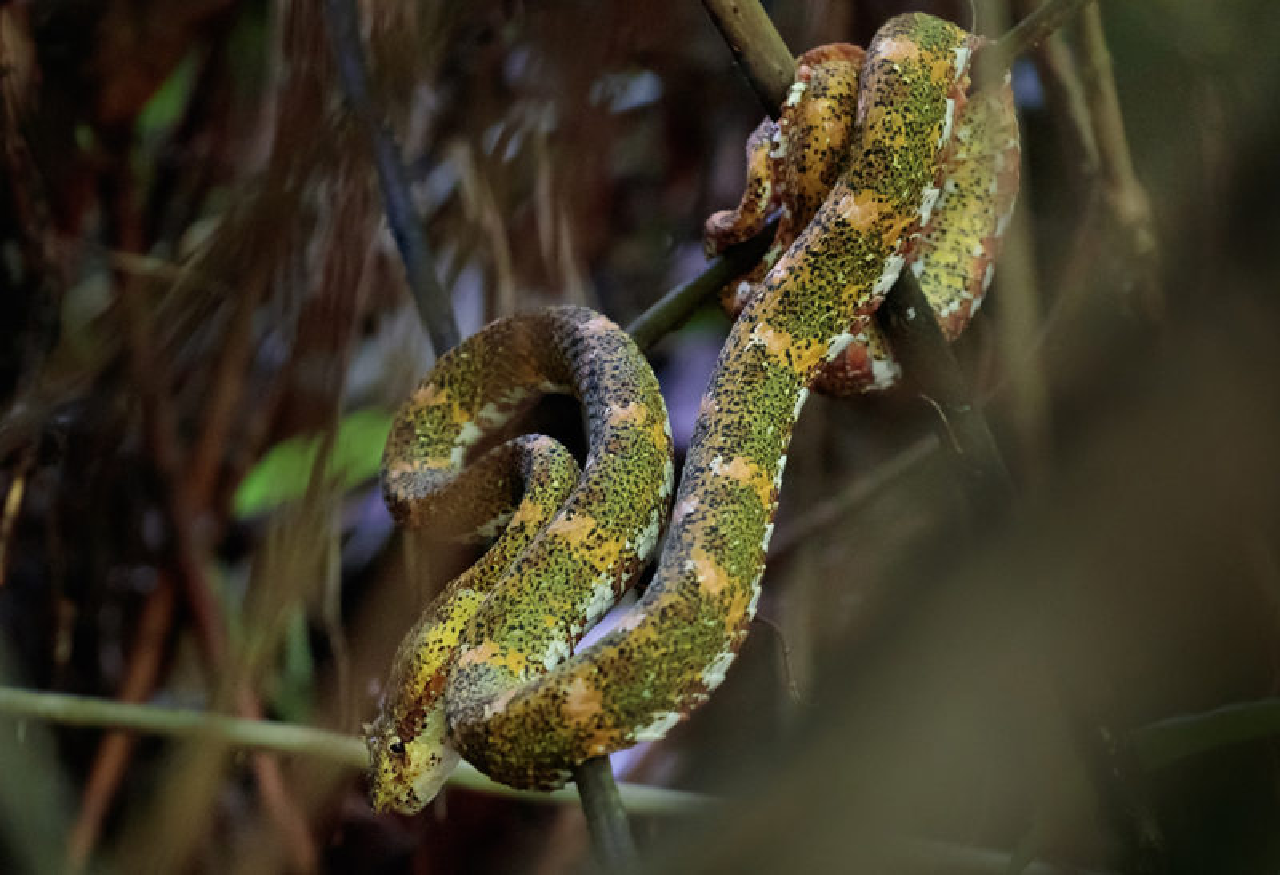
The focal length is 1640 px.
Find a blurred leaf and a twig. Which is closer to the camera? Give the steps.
Blurred leaf: pixel (301, 461), depth ≈ 46.3 cm
Twig: pixel (943, 387), depth ≈ 30.6 cm
Depths: 30.6 < 46.3
Answer: twig
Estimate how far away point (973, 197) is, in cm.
36.3
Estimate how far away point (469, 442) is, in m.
0.376
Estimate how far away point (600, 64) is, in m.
0.466
